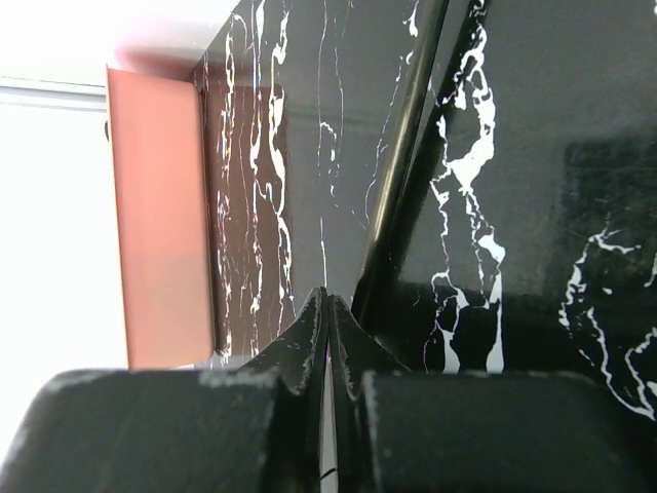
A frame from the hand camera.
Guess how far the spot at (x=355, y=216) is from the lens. 14.7 centimeters
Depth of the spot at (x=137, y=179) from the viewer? 37.0 centimeters
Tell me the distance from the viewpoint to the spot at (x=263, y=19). 22.5 centimeters
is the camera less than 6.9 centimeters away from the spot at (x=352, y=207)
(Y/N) N
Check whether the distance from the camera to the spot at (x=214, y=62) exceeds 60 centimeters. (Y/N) N
